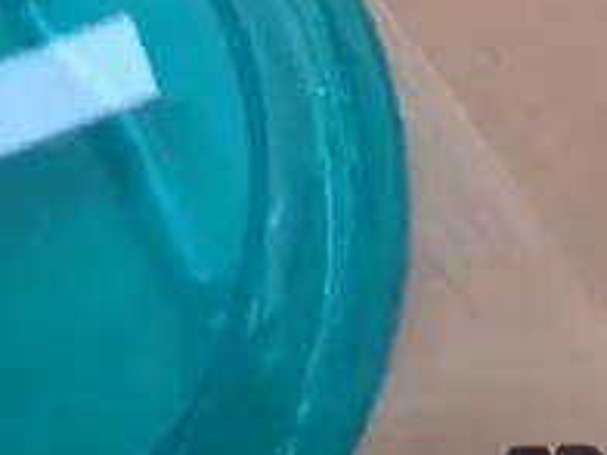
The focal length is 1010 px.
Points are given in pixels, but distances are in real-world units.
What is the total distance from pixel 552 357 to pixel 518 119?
0.112 feet

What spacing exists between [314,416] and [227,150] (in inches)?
1.44

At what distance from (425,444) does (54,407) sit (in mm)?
48

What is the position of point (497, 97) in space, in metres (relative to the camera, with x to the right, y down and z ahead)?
(0.028, -0.018, 0.143)

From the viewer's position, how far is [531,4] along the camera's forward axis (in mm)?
146

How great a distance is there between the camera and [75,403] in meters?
0.13

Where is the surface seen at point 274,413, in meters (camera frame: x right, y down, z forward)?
(-0.003, 0.024, 0.129)

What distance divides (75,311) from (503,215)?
5.8 centimetres

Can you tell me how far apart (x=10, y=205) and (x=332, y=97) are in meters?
0.04

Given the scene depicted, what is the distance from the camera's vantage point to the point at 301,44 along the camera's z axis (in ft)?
0.46

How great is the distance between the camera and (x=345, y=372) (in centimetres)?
13.0

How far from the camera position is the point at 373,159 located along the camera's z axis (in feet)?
0.45

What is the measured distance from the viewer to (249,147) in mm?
136

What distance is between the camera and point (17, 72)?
5.39 inches

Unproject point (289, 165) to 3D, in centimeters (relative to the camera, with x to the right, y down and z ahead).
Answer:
(-0.1, -0.8, 13.5)

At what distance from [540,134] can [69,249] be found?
0.214 feet

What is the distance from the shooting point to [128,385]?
0.13m

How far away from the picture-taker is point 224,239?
0.13 m
